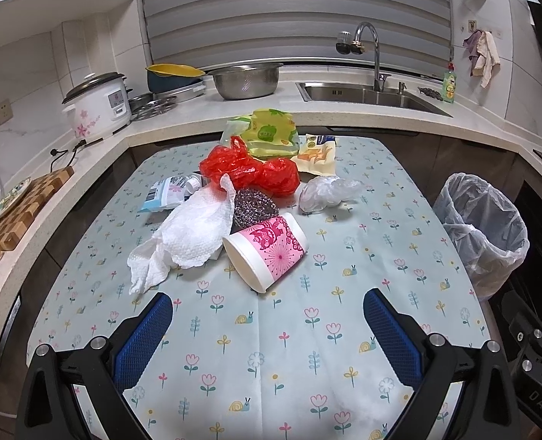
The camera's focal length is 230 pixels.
the spot at <272, 385> range from camera	18.2cm.
the spot at <435, 292> camera distance	23.1cm.
straight-line distance the spot at <435, 292> to the spot at <272, 385>	22.0cm.
the spot at <311, 213> camera distance	36.0cm.
